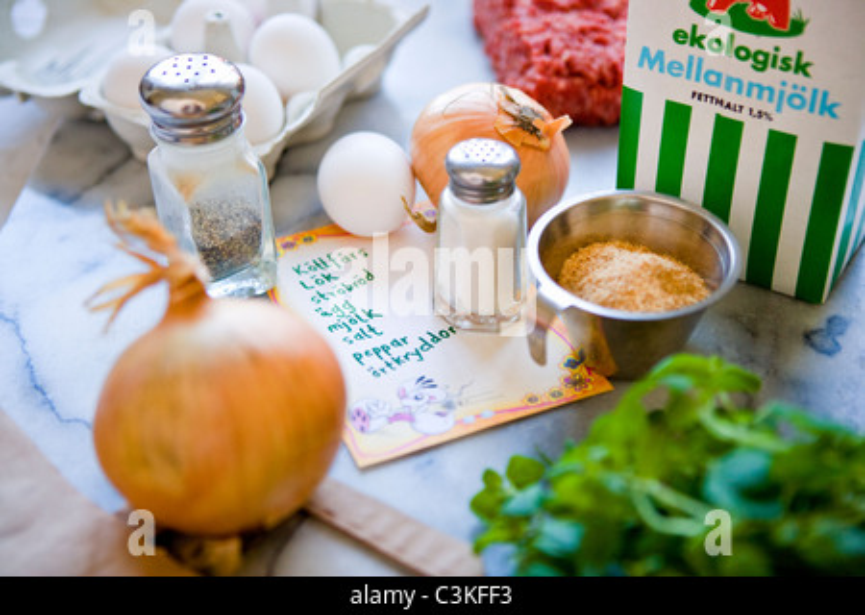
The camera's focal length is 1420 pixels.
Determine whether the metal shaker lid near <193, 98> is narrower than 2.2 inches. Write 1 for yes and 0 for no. 1
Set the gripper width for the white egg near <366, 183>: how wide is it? 1.7 inches
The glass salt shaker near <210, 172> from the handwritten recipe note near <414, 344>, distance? 4.4 inches
